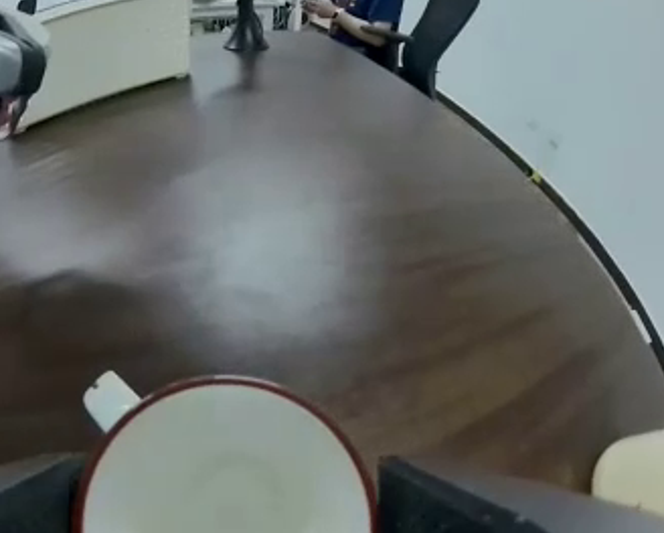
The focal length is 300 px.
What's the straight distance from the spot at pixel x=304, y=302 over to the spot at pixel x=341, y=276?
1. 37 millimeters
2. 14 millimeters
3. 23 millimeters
1
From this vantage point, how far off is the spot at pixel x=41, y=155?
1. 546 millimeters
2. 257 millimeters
2
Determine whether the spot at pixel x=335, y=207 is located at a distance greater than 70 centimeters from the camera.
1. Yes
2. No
2
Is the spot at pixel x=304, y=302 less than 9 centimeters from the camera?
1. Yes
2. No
2
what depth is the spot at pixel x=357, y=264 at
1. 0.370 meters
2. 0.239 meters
2
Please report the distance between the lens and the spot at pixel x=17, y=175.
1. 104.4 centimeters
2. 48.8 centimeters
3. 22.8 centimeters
3
